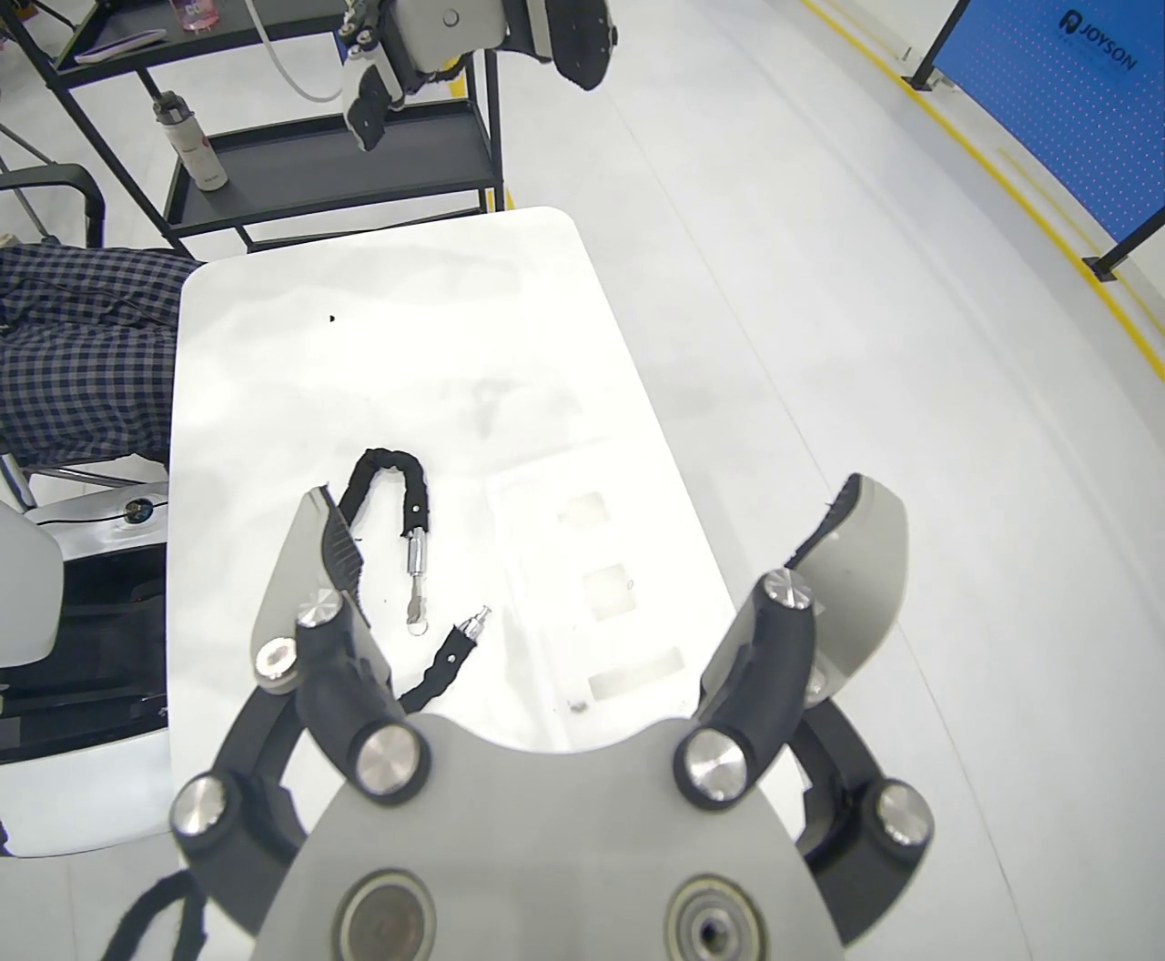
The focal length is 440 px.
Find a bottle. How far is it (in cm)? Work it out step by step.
Pixel: (192, 150)
Edge pixels: (161, 92), (216, 190)
Apparent size = √((216 - 161)² + (190 - 92)²) = 112 px
Actual size ≈ 20.4 cm
Distance = focal length · actual size / apparent size = 440 · 20.4 / 112 = 80.1 cm
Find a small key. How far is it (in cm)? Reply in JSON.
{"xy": [418, 612], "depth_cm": 46.4}
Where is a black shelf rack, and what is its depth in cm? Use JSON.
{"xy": [319, 174], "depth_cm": 96.8}
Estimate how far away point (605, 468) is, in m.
0.503
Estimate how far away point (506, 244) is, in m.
0.661
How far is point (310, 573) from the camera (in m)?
0.093
